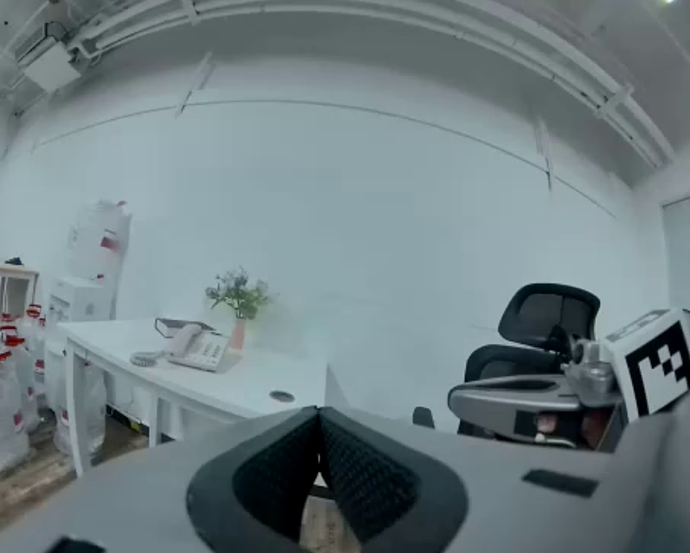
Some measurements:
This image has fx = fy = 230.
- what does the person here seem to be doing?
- using hand-held grippers near a desk, exact task unclear
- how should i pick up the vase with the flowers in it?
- grip the vase gently around its body and keep it upright so it doesn't tip or crack.
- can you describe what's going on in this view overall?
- it's a white-walled room with pipes along the ceiling, a white desk holding a phone and a vase of flowers, and a black office chair to the right. big clear water bottles are gathered on the left. a gripper fills the bottom of the view and another one with a black and white marker cube is on the right.
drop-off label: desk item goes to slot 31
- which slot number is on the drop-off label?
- slot 31
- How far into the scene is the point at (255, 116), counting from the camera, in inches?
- Around 45.1 in.
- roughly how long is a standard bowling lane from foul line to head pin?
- it's about 60 feet, or a bit over 18 meters.
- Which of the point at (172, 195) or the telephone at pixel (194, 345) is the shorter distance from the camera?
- The telephone at pixel (194, 345).
